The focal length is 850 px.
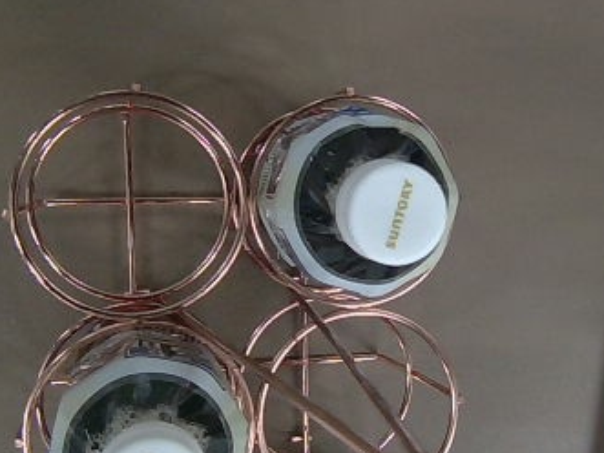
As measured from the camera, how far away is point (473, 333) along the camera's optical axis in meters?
0.47

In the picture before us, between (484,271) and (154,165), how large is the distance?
0.621ft

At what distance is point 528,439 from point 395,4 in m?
0.26

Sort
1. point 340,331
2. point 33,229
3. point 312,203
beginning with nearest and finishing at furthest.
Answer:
point 312,203 < point 33,229 < point 340,331

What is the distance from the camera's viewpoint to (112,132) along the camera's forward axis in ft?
1.44

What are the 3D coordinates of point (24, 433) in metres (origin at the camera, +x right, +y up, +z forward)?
(-0.136, -0.102, 0.424)

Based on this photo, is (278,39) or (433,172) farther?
(278,39)

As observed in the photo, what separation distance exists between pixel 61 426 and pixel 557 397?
0.31 meters

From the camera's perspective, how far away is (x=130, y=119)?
17.24 inches

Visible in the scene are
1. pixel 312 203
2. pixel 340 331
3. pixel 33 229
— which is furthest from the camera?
pixel 340 331

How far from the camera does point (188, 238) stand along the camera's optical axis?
0.45m

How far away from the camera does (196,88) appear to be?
44.5cm

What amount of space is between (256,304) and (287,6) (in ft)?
0.52

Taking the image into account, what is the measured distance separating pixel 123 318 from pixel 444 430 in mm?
187

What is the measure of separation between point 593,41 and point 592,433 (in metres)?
0.23

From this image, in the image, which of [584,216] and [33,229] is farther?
[584,216]

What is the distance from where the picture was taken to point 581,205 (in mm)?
483

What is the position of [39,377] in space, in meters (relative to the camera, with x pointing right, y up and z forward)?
(-0.130, -0.075, 0.432)

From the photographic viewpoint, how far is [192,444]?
0.24 meters

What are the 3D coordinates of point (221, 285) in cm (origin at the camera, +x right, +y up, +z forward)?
(-4.2, -3.1, 44.9)

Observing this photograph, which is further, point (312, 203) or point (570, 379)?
point (570, 379)

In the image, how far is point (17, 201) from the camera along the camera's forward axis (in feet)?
1.41

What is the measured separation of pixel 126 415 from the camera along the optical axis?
254mm
